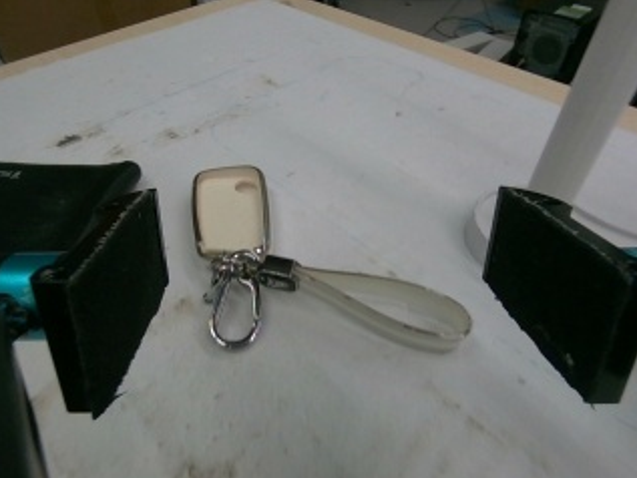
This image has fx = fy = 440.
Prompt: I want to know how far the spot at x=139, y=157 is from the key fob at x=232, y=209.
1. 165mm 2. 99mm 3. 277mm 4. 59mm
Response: 2.

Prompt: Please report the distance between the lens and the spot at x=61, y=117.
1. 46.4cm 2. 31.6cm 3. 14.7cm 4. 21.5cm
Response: 2.

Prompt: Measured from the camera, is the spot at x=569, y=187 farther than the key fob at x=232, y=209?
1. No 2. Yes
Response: 1.

